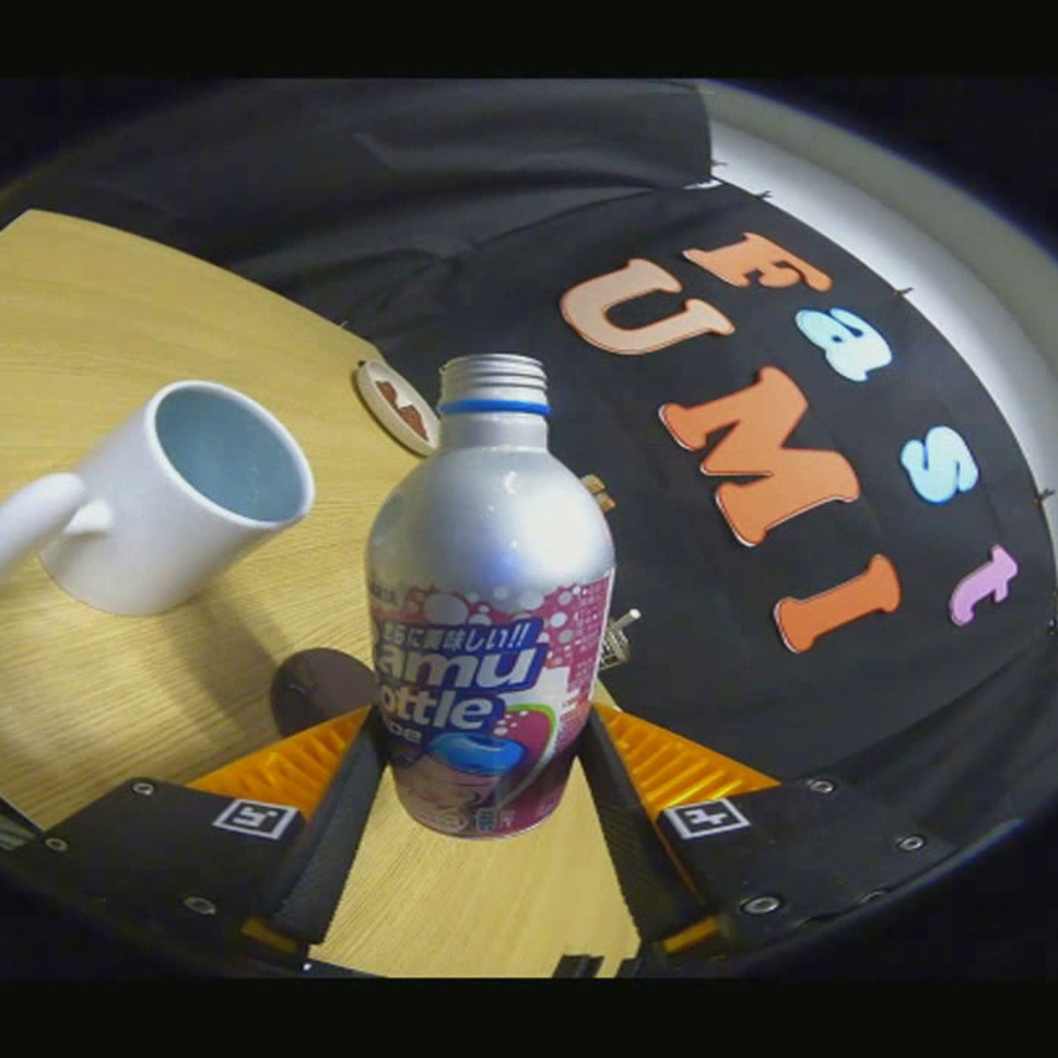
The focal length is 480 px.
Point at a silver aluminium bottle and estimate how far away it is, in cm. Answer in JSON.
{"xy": [488, 559], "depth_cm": 10.1}
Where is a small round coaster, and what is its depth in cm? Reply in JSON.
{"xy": [396, 404], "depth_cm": 64.5}
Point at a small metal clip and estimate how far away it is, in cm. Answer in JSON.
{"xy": [617, 635], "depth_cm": 65.2}
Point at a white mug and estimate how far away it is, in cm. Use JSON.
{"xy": [165, 498], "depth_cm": 13.2}
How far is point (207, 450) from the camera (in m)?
0.19
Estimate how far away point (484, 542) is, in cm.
10.2
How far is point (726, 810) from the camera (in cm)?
7.2
